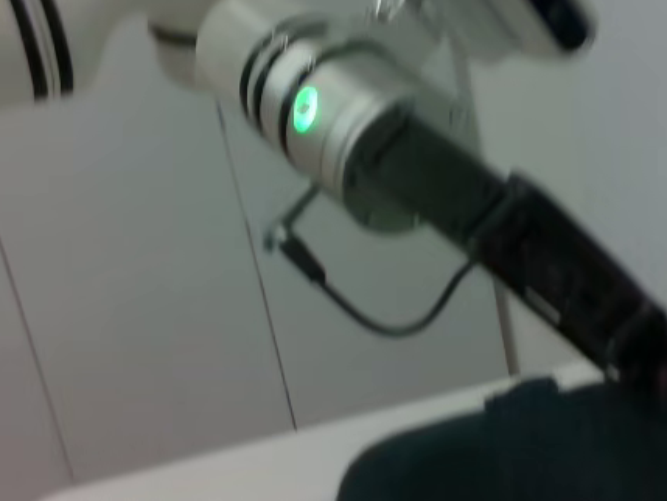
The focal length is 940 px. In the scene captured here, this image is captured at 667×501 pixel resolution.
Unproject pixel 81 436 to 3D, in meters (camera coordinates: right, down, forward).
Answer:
(-0.387, 0.286, 1.498)

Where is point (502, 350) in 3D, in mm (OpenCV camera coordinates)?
(269, 160, 1491)

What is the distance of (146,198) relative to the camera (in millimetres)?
1393

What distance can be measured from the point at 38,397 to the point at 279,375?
1.196ft

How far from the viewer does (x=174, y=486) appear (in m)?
0.72

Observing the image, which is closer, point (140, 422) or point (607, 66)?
point (607, 66)

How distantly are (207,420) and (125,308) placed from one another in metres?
0.22

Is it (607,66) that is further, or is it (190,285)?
(190,285)

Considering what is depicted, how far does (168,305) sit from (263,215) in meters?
0.20

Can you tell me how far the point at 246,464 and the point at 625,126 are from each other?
438mm

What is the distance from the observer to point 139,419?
1494 mm

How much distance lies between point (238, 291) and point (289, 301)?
3.11 inches

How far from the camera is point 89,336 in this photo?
1.45m

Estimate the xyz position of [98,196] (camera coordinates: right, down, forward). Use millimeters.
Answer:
(-340, -79, 1389)

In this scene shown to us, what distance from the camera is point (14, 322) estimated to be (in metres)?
1.44

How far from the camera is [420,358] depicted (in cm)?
149.4

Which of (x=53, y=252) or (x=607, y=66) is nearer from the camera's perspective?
(x=607, y=66)

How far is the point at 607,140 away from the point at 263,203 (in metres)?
0.64

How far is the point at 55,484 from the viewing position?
1523mm

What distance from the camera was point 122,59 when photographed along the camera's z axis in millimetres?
1334

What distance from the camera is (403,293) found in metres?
1.46
